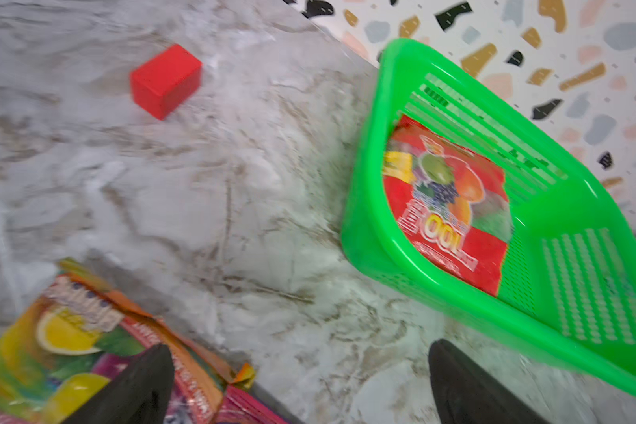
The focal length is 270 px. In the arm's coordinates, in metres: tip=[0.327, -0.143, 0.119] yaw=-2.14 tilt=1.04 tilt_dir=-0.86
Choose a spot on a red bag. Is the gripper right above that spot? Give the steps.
Red bag: at (442, 184)
Where the gripper would land: (231, 358)
Offset right in the image ≈ 0.166 m
Offset up in the image ≈ 0.134 m
Image right, in the arm's axes = (cos(yaw), sin(yaw)) = (cos(-2.14), sin(-2.14)) = (-0.539, -0.842)
Image up, in the arm's axes = (-sin(yaw), cos(yaw)) = (0.842, -0.539)
Move = offset right · image right + offset up · image up = 0.166 · (-0.539, -0.842) + 0.134 · (0.842, -0.539) = (0.023, -0.212) m
Target = tip + move = (0.327, -0.143) + (0.023, -0.212) = (0.350, -0.355) m
Length of the move = √(0.023² + (-0.212)²) = 0.213 m
Lined up (within 0.02 m)? 0.213 ≥ 0.02, so no
